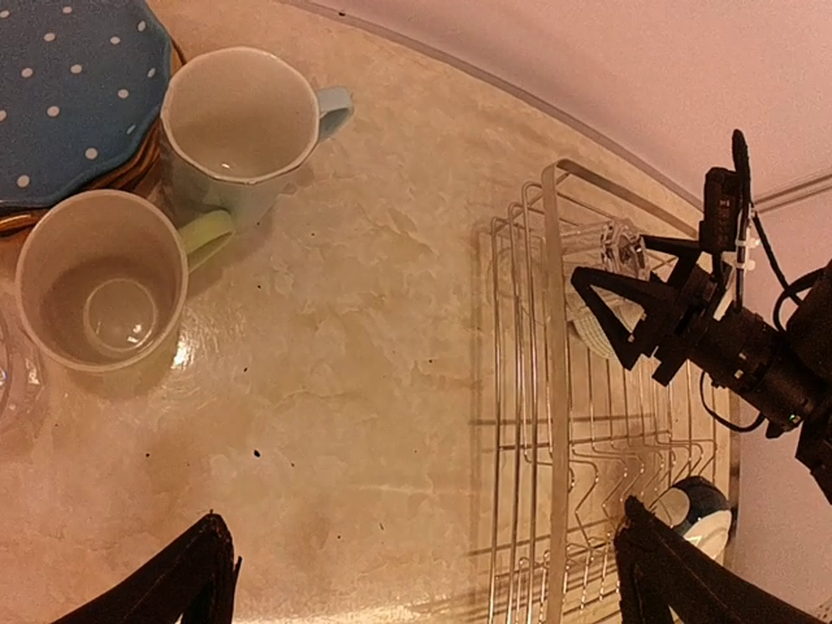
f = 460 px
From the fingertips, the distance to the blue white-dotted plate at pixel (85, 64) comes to 0.309 metres.
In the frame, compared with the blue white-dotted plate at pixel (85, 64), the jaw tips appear lower.
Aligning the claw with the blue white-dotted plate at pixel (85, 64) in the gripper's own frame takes 0.205 metres to the left and 0.136 metres up.
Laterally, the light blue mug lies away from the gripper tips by 0.102 metres to the left.
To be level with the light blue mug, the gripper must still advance 0.204 metres.
